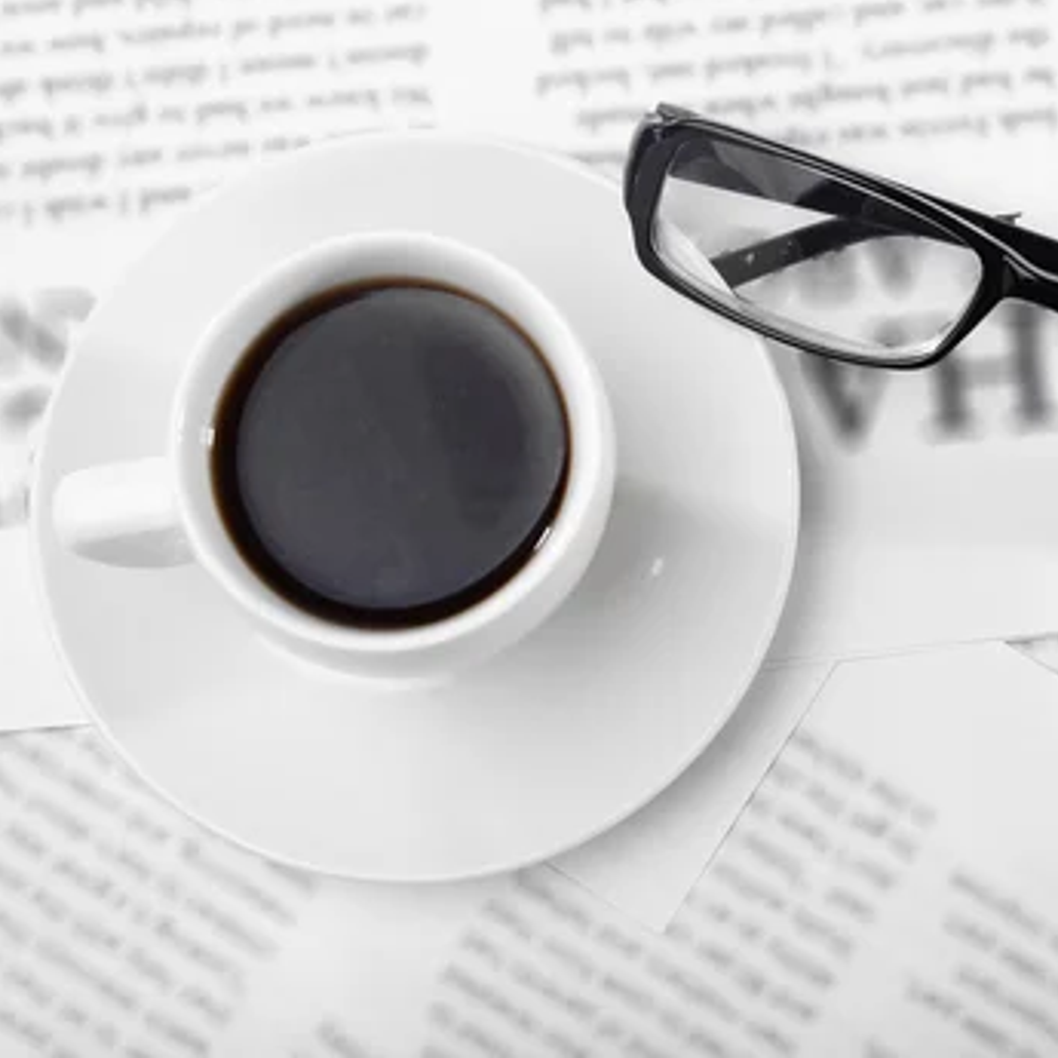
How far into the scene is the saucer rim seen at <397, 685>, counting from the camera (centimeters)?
46.7
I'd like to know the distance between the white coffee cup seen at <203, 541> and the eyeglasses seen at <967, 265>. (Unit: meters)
0.146
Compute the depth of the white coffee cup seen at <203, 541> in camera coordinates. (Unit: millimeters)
439
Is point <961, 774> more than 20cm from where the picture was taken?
yes
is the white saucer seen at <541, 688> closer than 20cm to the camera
no
